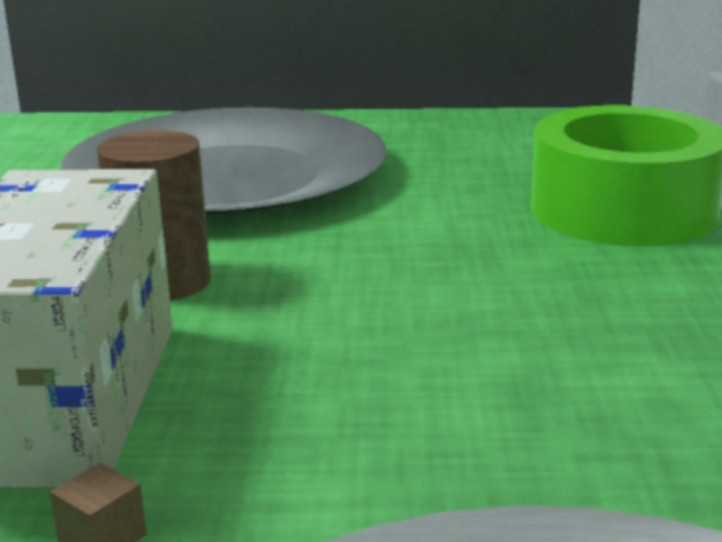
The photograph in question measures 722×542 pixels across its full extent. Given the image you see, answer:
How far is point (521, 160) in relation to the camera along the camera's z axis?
0.72m

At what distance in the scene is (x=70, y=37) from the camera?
0.91 metres

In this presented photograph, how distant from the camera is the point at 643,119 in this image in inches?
25.47

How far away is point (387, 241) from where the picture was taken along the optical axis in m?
0.60

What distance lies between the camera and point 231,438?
42.5 centimetres

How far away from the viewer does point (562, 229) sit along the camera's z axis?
60.3cm

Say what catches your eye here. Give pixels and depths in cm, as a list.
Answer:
- cube [98,514]: 35.2 cm
- box [35,328]: 37.0 cm
- plate [258,154]: 72.9 cm

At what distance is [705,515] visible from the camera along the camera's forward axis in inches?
14.68

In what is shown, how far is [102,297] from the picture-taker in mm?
391
